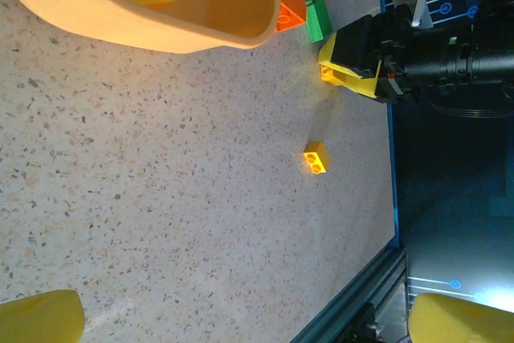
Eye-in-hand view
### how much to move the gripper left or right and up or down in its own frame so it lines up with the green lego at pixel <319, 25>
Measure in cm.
8.1 cm to the right, 6.6 cm up

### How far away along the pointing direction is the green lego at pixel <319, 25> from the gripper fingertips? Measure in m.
about 0.344 m

